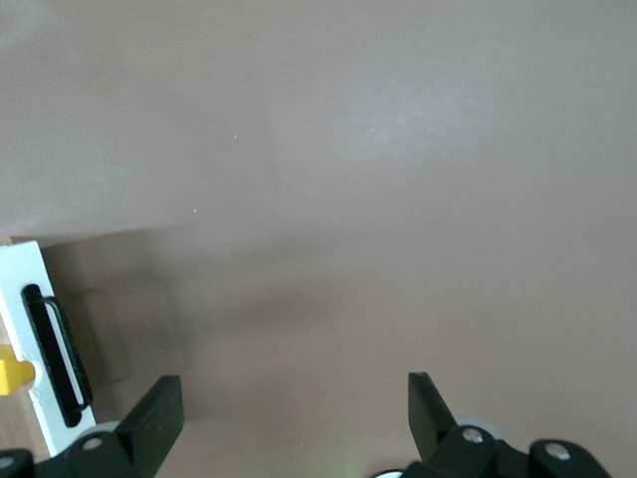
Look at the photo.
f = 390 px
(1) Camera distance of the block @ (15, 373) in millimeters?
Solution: approx. 492 millimetres
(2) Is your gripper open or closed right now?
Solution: The gripper is open.
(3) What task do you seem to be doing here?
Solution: I seem to be working near an open drawer-like box with a yellow object by it, but the exact task isn't clear.
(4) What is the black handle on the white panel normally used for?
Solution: Pulling or pushing the panel
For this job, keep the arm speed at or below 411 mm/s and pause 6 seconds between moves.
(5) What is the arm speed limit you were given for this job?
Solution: 411 mm/s
